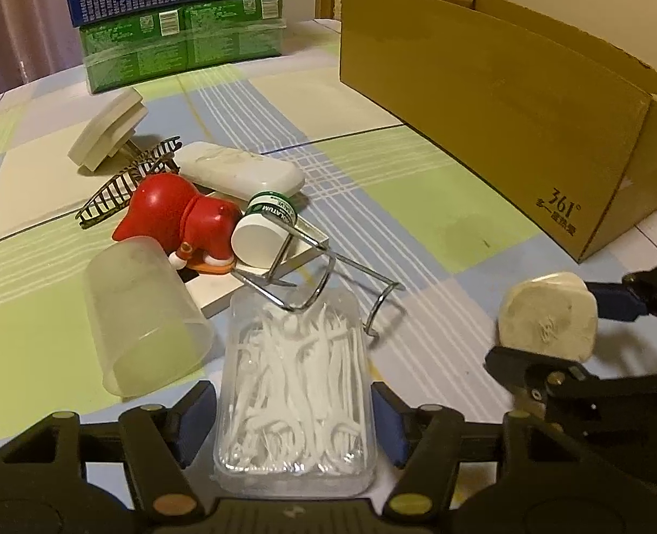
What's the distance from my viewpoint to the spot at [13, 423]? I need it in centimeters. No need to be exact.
Approx. 14 cm
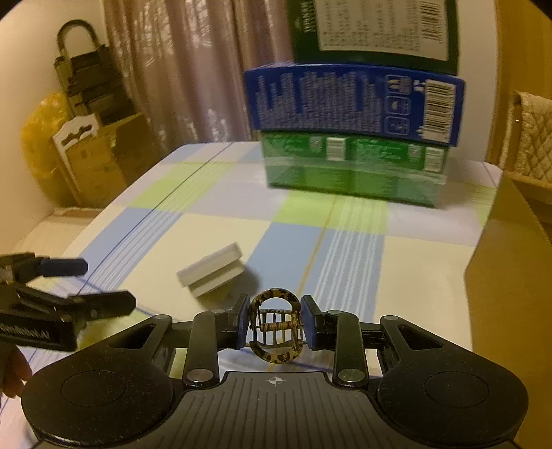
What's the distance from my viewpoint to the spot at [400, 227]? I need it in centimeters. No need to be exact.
Approx. 30 cm
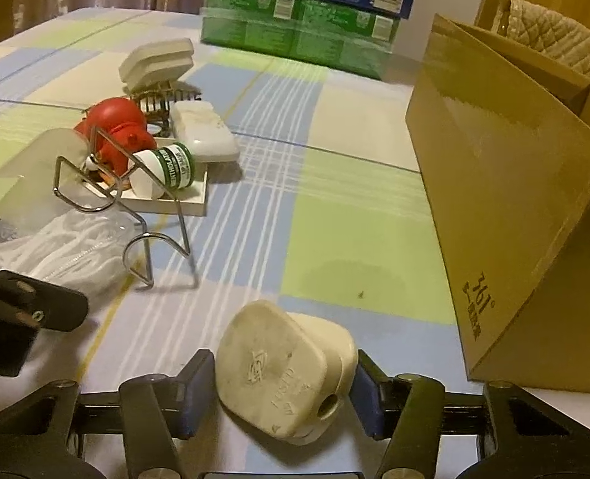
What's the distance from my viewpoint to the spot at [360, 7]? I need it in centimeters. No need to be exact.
Approx. 48 cm
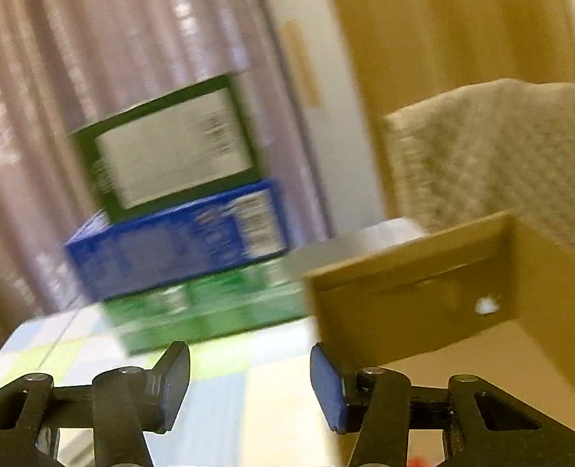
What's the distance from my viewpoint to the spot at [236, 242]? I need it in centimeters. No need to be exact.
Approx. 50 cm
